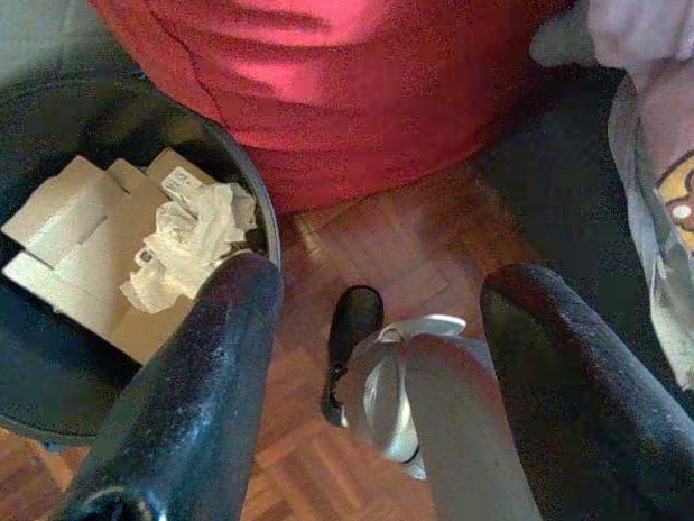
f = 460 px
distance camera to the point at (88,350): 47.2 centimeters
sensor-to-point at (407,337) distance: 31.9 centimeters
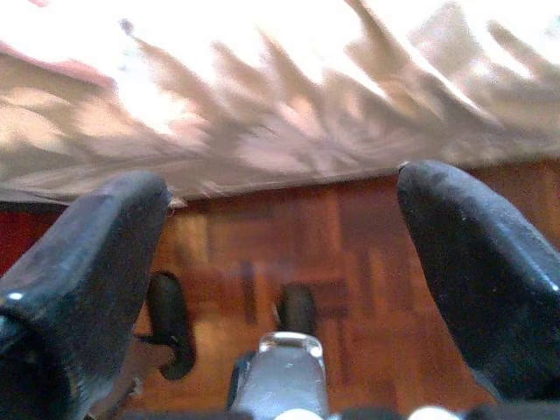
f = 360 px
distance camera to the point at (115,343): 7.2 centimeters
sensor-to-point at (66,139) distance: 31.9 centimeters
